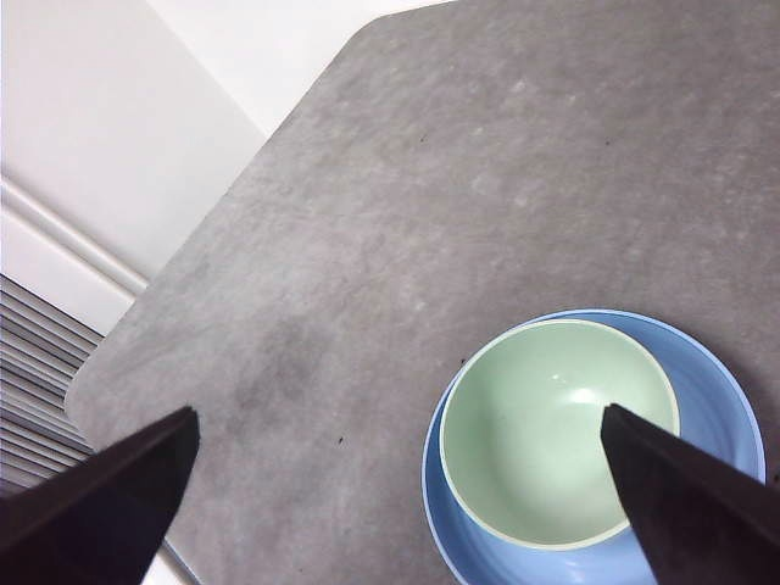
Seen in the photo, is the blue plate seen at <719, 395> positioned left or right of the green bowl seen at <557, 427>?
Right.

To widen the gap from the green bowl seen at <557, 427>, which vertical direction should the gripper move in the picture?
Up.

